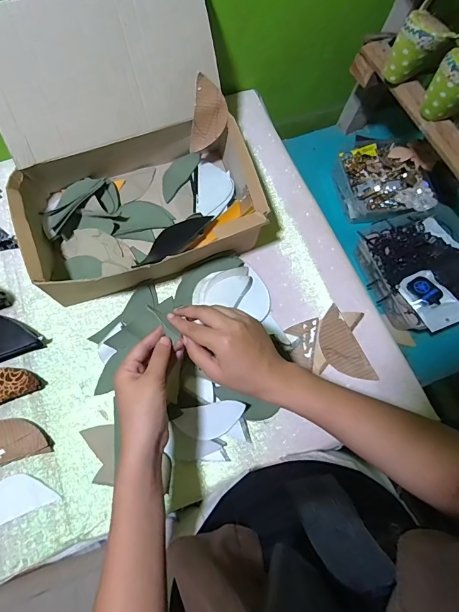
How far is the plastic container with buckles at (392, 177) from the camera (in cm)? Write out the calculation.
Edge pixels: (335, 181), (429, 181)
Real size ≈ 19.0 cm
Size in the image = 429 − 335 = 94 px
Focal length ≈ 360 px
Depth = focal length × real size / size in the image = 360 × 19.0 / 94 = 72.8 cm
